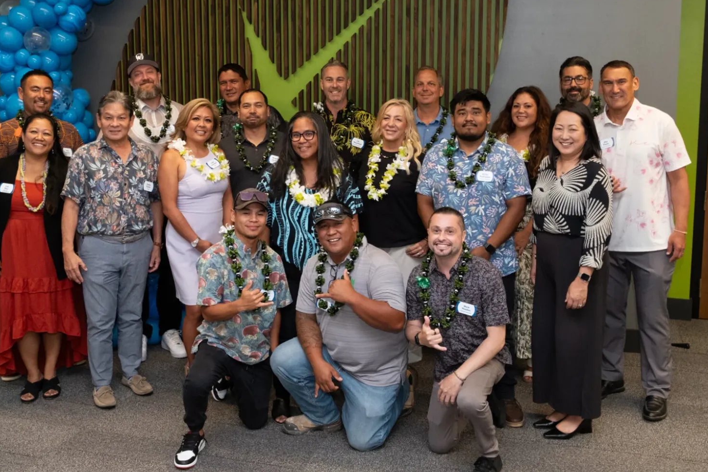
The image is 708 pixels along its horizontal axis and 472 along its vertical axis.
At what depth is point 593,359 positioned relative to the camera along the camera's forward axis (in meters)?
3.72

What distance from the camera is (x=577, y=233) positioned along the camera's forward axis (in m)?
3.61

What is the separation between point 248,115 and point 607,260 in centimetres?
192

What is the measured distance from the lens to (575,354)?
146 inches

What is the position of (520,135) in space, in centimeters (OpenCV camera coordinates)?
(89, -54, 445)

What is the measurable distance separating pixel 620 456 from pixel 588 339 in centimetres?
52

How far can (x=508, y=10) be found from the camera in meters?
5.06

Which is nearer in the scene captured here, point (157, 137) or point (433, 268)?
point (433, 268)

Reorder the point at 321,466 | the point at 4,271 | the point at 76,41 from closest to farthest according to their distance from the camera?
the point at 321,466, the point at 4,271, the point at 76,41

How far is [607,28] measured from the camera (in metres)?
4.93

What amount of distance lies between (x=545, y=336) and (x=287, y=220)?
1320 mm

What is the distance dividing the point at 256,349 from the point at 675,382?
2380 millimetres

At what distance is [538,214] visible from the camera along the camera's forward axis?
374 cm

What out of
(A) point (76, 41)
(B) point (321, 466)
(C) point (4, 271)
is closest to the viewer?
(B) point (321, 466)

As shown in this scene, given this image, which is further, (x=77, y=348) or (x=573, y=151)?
(x=77, y=348)

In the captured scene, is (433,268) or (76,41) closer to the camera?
(433,268)

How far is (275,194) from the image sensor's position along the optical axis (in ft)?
13.1

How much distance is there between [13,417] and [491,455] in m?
2.32

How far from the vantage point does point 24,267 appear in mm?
4199

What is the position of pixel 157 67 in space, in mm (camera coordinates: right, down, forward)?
(-1197, -1026, 4962)

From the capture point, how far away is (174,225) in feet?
13.9

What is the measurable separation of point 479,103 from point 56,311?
2427 mm

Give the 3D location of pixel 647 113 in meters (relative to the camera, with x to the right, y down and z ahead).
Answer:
(1.42, -0.60, 4.04)
